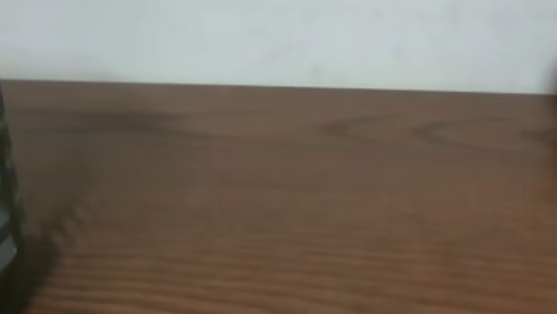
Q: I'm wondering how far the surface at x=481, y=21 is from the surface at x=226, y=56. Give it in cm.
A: 27.6 centimetres
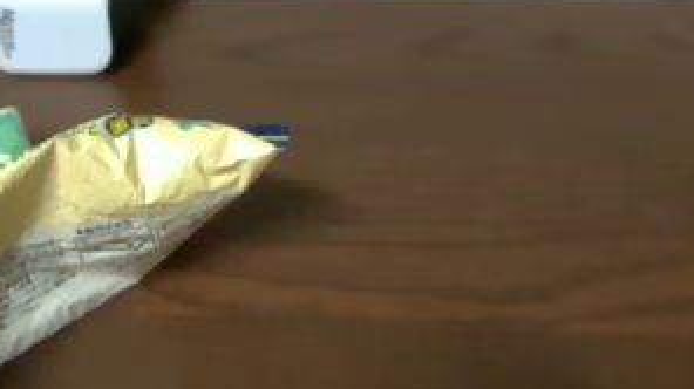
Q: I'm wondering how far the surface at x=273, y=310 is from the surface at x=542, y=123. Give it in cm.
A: 20.1 centimetres
